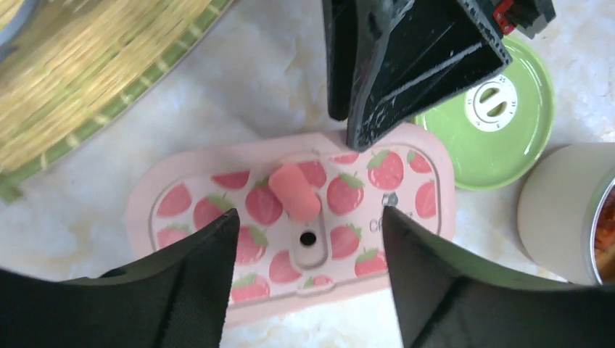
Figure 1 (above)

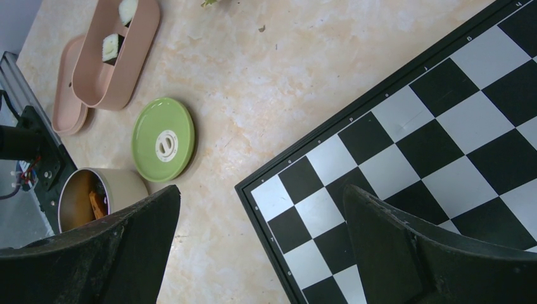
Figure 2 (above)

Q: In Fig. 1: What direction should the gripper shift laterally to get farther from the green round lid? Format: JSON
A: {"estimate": "left"}
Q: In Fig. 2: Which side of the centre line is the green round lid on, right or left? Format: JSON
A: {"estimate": "left"}
